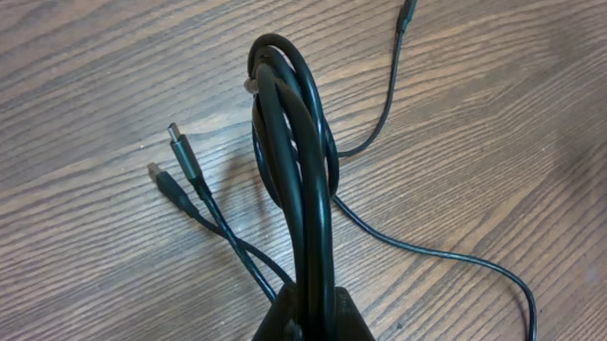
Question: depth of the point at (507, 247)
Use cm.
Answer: around 30.1 cm

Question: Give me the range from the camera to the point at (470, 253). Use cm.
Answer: around 29.3 cm

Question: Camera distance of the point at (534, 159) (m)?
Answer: around 0.329 m

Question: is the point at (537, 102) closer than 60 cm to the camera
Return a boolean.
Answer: true

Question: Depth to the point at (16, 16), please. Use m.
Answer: around 0.262 m

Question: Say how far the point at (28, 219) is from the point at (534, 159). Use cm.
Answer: around 39.7 cm

